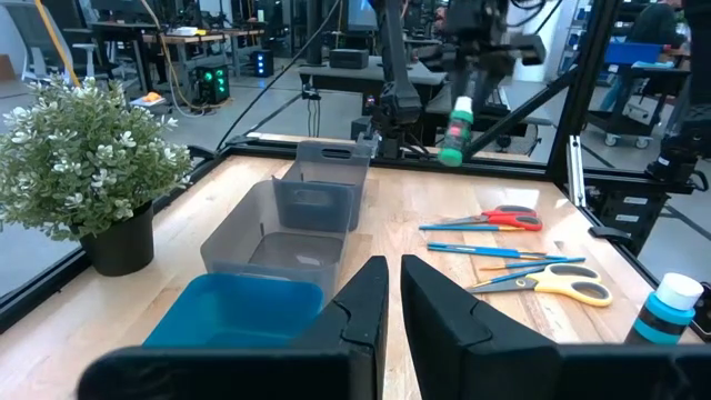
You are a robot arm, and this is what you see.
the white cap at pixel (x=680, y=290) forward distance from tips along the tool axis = 0.17 m
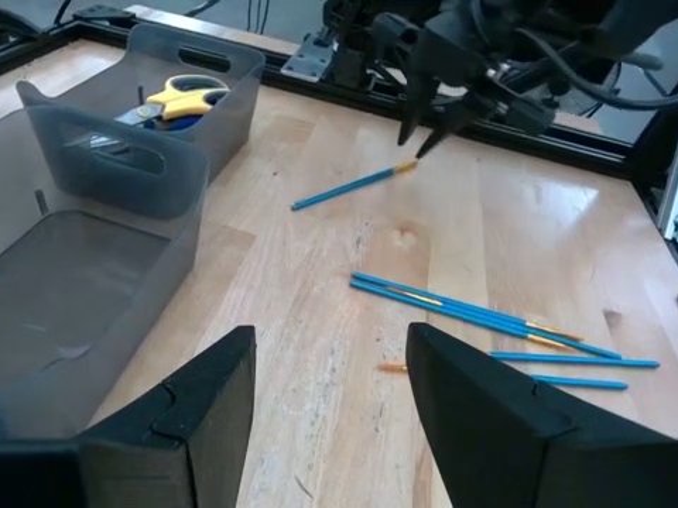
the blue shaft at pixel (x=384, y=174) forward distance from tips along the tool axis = 0.37 m
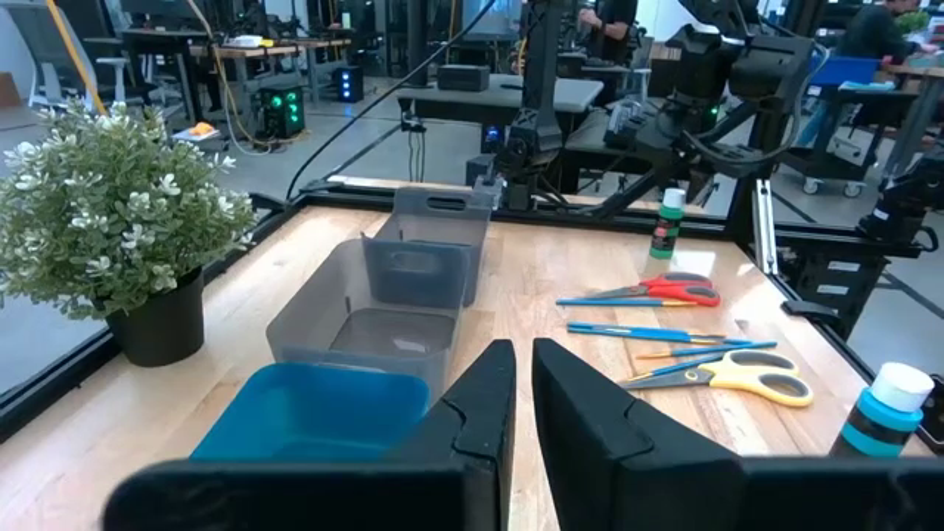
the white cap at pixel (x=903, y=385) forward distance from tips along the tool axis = 0.17 m
